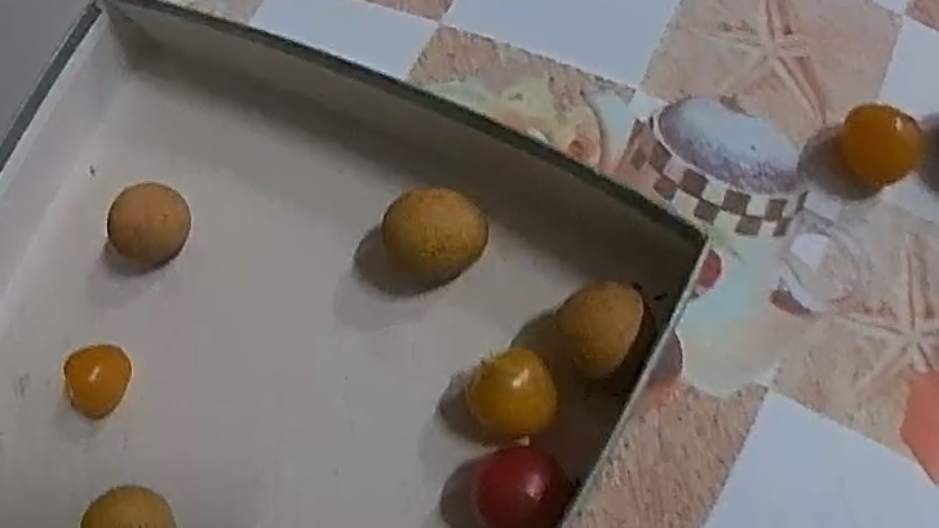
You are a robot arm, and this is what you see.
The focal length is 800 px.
If a spotlight crossed the photo starting at the left edge, would it light the tray @ (284, 412) after or before lighting the centre? Answer: before
If you convert top-origin pixel y to y-up coordinates using y' = height - y, which has the larger y', the yellowish speckled fruit @ (434, 231) or the red tomato @ (521, 488)? Answer: the yellowish speckled fruit
